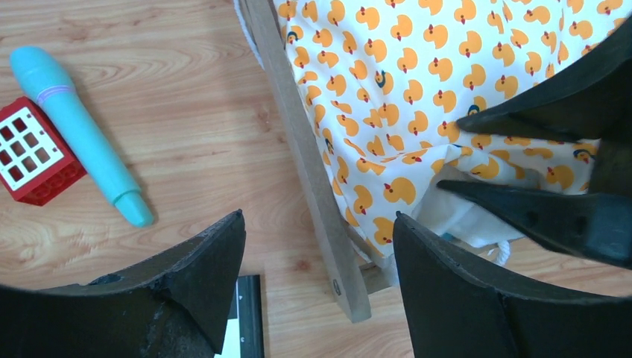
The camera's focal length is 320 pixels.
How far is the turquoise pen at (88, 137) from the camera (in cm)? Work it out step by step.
True size ~ 23.3 cm
Edges: (18, 47), (152, 221)
Apparent size = sqrt((152 - 18)**2 + (221 - 47)**2) = 220 px
Depth = focal length * true size / apparent size = 320 * 23.3 / 220 = 33.9 cm
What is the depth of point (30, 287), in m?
0.318
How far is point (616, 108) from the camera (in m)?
0.141
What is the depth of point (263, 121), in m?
0.372
